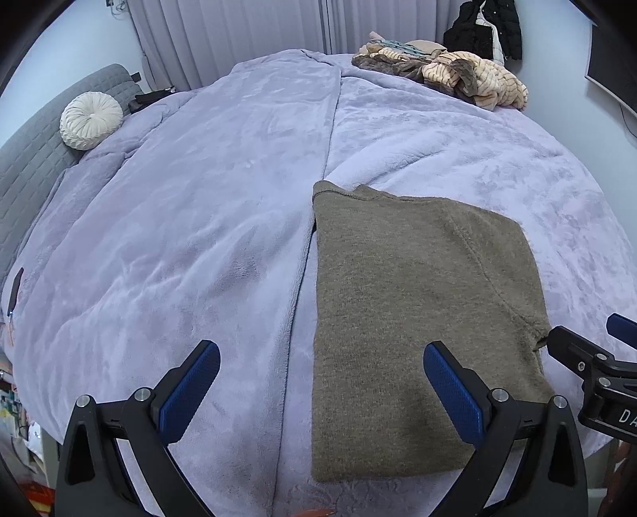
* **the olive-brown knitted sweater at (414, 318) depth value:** 17.4 centimeters
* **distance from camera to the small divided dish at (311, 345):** not in view
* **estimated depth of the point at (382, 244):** 21.6 centimeters
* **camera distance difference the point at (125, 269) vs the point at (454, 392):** 20.2 centimeters
